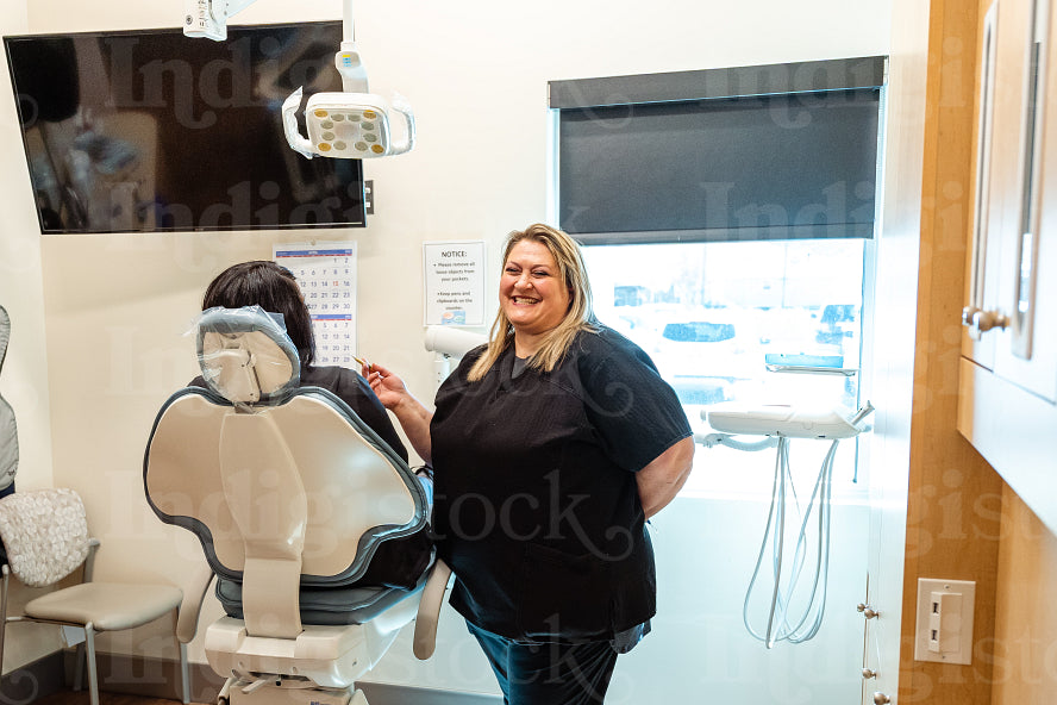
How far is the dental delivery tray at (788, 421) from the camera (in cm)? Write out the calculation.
Edge pixels: (707, 422), (870, 424)
True size ≈ 42.4 cm
Size in the image = √((870 - 707)² + (424 - 422)²) = 163 px
Focal length ≈ 1150 px
Distance from the camera = focal length × true size / size in the image = 1150 × 42.4 / 163 = 299.1 cm
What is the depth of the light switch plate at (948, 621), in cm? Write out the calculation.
Edge pixels: (944, 579), (944, 662)
True size ≈ 11.4 cm
Size in the image = 662 - 579 = 83 px
Distance from the camera = focal length × true size / size in the image = 1150 × 11.4 / 83 = 158.0 cm
